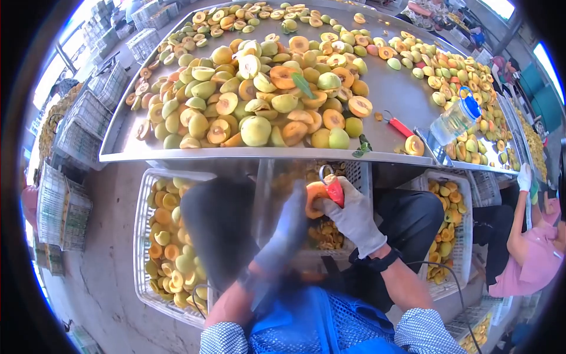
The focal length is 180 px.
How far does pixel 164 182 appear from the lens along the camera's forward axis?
1.823 ft

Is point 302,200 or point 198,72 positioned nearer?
point 302,200

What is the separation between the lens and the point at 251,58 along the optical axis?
1.106 feet

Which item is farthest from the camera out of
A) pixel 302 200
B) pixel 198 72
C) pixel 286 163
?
pixel 286 163

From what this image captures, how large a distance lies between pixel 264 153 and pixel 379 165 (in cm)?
58.7

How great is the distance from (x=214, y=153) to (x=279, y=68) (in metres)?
0.25

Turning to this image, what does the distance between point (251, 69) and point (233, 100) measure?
0.275 ft

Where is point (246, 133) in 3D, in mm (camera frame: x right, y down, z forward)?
(-103, -95, 344)

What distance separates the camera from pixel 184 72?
0.34m

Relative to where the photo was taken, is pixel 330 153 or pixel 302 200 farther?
pixel 330 153

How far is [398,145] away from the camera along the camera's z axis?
17.87 inches

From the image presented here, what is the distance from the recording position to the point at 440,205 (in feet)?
1.09

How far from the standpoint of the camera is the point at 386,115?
496 mm

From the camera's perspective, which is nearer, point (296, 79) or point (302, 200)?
point (302, 200)

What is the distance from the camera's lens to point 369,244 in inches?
11.14

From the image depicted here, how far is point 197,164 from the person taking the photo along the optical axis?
54.2cm

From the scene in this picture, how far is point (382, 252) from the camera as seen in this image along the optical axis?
0.906 ft

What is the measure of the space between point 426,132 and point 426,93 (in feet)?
0.79

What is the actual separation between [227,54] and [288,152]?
33.0cm

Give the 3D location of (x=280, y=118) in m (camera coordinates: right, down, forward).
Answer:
(-0.042, -0.146, 0.409)

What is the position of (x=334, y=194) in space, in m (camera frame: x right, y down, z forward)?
(0.060, 0.023, 0.297)

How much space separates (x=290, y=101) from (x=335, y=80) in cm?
14.1

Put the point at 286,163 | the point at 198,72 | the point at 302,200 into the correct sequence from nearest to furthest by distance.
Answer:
the point at 302,200, the point at 198,72, the point at 286,163
